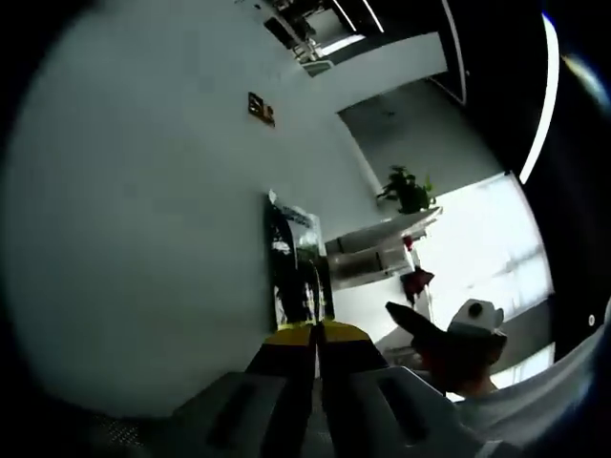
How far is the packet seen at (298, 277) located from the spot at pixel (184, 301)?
As the crow flies, the packet seen at (298, 277) to the spot at pixel (184, 301) is 137 mm.
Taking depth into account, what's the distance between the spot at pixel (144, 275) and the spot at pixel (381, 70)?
A string stretched from the spot at pixel (144, 275) to the spot at pixel (381, 70) would measure 3149 mm.
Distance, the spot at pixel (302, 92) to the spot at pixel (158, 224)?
The vector from the spot at pixel (302, 92) to the spot at pixel (158, 224) has a length of 654 mm.
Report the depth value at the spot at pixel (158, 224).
The spot at pixel (158, 224) has a depth from the camera of 112 mm.
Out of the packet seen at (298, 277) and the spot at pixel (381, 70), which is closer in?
Between the packet seen at (298, 277) and the spot at pixel (381, 70), the one more in the foreground is the packet seen at (298, 277).
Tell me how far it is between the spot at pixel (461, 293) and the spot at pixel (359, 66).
The segment joining the spot at pixel (461, 293) and the spot at pixel (359, 66) has a length of 3166 mm.
